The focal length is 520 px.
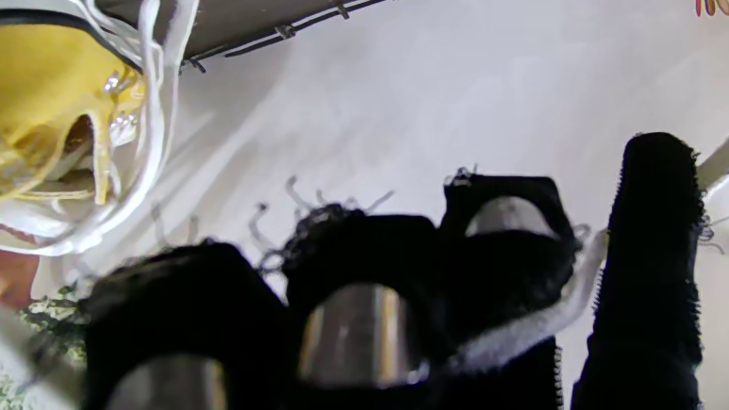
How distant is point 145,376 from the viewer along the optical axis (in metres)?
0.079

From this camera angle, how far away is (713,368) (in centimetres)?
52.1

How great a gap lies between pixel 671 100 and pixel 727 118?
0.065 metres

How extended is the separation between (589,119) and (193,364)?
17.93 inches

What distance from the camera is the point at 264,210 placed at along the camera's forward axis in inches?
16.16

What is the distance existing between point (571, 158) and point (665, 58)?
14.0cm

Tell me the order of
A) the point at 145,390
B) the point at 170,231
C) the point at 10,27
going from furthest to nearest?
the point at 170,231 → the point at 10,27 → the point at 145,390

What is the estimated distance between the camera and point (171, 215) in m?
0.400

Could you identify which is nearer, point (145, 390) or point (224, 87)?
point (145, 390)

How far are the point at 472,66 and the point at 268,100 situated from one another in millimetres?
178

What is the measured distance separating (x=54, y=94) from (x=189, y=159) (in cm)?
28.5

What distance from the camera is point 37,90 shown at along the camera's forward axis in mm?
120

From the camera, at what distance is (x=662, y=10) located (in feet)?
1.484

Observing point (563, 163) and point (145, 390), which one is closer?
point (145, 390)

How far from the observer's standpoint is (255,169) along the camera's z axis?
1.348ft

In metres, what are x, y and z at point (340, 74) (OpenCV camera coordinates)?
(-0.018, -0.107, 0.421)

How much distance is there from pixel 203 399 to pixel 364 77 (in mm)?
374

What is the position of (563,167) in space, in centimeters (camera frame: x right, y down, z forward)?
(18.4, -3.5, 45.4)

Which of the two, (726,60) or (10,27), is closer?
(10,27)

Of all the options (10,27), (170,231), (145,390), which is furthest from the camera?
(170,231)

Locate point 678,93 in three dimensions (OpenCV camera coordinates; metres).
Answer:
(0.306, -0.108, 0.460)

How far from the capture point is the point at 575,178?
45.6cm

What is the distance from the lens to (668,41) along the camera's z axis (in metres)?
0.456
